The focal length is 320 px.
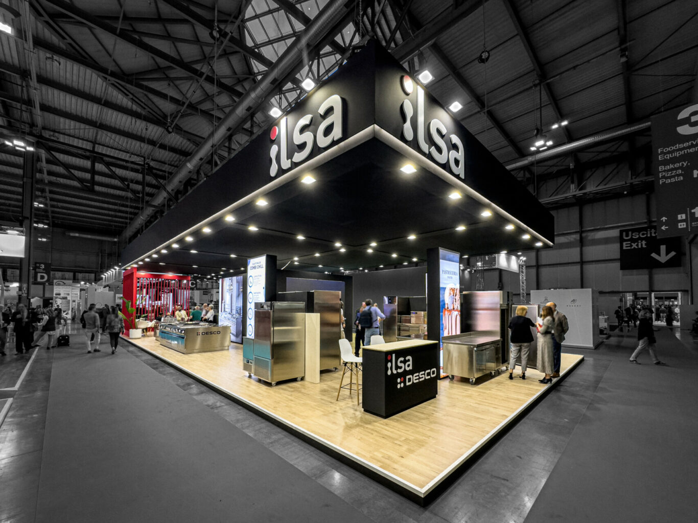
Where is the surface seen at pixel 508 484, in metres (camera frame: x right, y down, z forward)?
(1.36, 1.91, 2.74)

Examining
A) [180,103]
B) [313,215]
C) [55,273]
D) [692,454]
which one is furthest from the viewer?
[55,273]

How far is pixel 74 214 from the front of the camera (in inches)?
878

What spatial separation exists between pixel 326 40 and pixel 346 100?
12.6ft

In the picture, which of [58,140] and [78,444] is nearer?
[78,444]

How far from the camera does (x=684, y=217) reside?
531 cm

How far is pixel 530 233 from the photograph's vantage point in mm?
6426

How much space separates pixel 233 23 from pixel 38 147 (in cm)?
894

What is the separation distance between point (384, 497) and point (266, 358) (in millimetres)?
3732

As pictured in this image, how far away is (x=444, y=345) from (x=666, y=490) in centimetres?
372

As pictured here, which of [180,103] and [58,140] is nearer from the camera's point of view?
[180,103]

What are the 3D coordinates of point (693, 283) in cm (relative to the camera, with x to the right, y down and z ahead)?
(1505, 95, 1397)

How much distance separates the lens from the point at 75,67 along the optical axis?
25.0ft

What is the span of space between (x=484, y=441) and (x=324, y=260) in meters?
8.56

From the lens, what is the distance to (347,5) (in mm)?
5094

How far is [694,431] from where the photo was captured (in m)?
3.86

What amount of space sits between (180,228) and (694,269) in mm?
19554

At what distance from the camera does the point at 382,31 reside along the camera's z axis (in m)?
6.64

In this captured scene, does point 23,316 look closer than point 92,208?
Yes

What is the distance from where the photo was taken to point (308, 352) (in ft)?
20.4

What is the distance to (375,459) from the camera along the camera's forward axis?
3.00 m

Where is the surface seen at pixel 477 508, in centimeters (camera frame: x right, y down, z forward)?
(98, 188, 243)

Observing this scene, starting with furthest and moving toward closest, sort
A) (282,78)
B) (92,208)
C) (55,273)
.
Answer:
(55,273) > (92,208) > (282,78)
